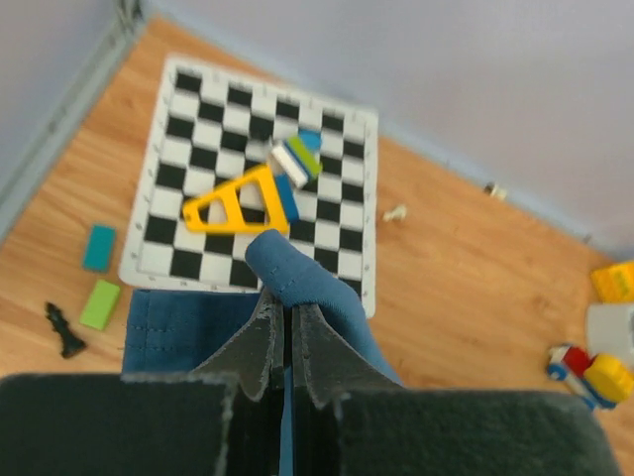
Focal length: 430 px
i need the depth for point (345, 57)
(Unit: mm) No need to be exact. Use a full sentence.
Along the camera's viewing axis, point (345, 57) is 613 mm out.
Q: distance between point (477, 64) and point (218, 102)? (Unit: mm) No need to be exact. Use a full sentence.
The direct distance between point (477, 64) and point (218, 102) works out to 352 mm.
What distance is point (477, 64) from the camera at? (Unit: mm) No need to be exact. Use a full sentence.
The depth of point (477, 64) is 566 mm.
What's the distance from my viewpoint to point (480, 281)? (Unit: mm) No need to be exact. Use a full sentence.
From the viewpoint of this photo, point (480, 281) is 686 mm away.
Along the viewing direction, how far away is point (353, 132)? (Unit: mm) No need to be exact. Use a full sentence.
The camera's distance to point (353, 132) comes out to 678 mm.
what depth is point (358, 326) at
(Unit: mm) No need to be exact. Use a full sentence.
The camera is separated from point (358, 326) by 134 mm.
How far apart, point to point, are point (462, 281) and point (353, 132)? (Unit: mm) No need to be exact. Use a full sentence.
Measured in 3D, the distance from point (462, 281) to point (353, 132) is 286 mm.
